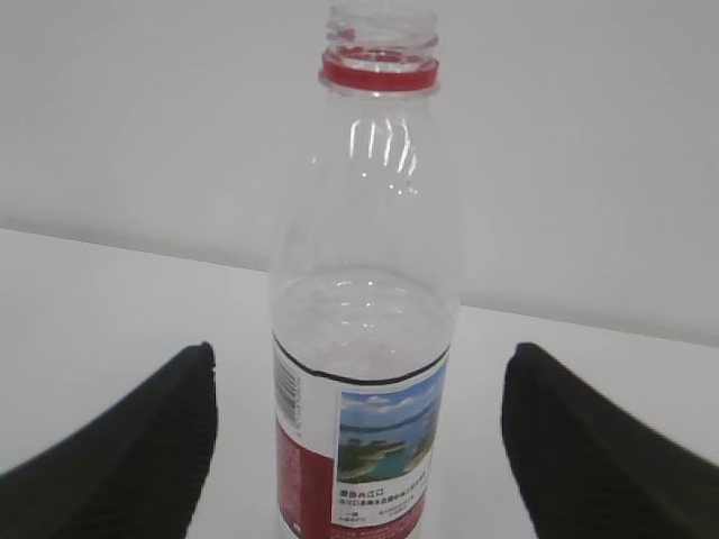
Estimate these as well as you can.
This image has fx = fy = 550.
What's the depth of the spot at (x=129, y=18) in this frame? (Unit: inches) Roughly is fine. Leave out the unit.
15

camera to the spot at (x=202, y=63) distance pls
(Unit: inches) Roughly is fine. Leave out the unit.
15

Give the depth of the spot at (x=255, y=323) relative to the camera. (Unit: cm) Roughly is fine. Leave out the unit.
38

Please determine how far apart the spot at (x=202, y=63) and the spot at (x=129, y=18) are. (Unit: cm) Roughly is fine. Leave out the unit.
6

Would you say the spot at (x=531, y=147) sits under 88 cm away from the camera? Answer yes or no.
Yes

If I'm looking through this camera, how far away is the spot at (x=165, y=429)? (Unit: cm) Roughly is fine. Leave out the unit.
9

